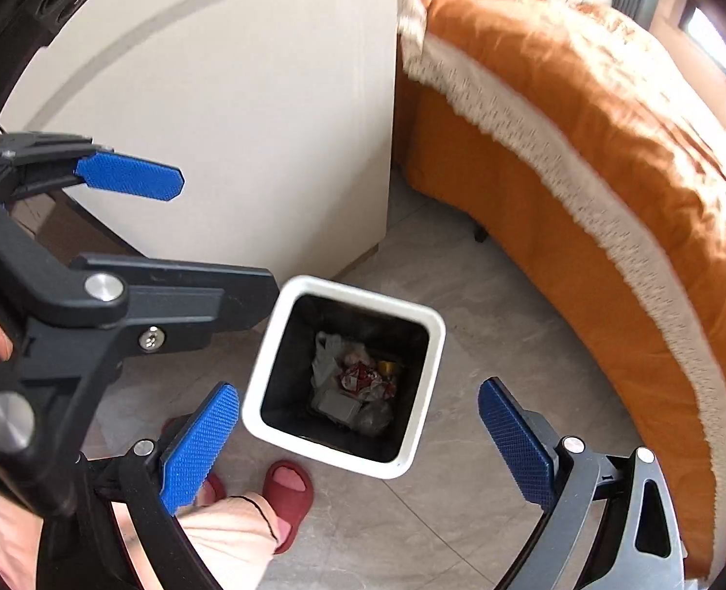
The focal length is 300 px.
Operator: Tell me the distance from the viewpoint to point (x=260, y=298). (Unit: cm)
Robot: about 7 centimeters
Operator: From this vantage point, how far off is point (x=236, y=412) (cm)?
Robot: about 10 centimeters
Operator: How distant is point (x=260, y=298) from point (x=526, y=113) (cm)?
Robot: about 41 centimeters
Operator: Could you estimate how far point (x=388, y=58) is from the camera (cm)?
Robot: about 24 centimeters
